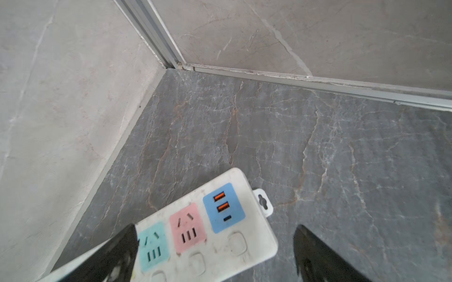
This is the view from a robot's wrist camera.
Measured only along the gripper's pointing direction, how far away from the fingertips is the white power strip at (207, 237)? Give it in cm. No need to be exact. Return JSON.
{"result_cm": 4}

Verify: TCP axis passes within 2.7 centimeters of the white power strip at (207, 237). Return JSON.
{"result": false}

